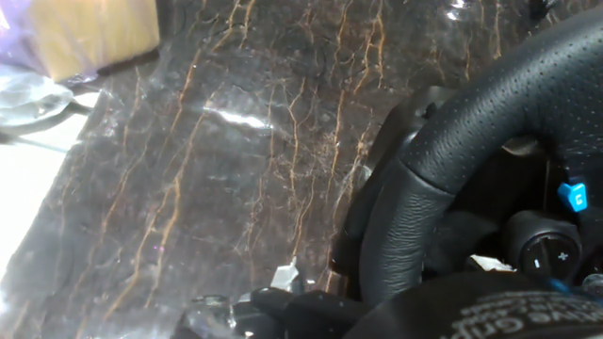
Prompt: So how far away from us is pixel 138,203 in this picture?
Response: Close to 33.9 centimetres.

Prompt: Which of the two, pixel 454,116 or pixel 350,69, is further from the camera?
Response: The more distant is pixel 350,69.

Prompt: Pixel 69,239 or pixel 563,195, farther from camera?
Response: Farther: pixel 69,239

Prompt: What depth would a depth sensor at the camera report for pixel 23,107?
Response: Pixel 23,107 sits about 33.0 centimetres away.

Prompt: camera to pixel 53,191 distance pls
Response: 33.1 centimetres.

